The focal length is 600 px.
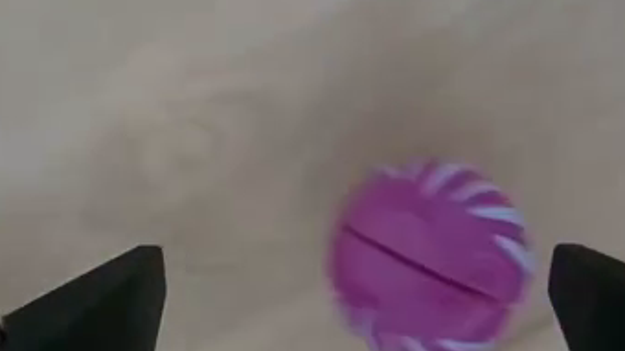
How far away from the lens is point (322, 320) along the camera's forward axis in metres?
0.197

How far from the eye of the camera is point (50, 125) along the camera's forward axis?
19.1cm

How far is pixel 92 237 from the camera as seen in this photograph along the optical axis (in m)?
0.199

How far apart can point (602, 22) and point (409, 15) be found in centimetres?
5.4

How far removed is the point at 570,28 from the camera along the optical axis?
168 mm

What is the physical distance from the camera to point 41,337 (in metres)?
0.070

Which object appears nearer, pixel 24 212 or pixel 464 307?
pixel 464 307

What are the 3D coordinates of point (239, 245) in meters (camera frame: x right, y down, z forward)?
(-0.024, 0.023, 0.194)

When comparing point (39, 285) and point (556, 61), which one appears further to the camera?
point (39, 285)

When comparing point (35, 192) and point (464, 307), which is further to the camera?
point (35, 192)

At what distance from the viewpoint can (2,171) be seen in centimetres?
19.7

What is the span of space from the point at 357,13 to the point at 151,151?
0.077 meters

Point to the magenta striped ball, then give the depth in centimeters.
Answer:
[429,261], 14.5 centimeters

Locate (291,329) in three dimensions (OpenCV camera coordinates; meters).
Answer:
(-0.007, 0.052, 0.199)

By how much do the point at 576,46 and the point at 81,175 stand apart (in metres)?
0.157

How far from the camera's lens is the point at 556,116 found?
0.572 ft

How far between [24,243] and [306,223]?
3.84 inches

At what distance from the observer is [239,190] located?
19.0cm
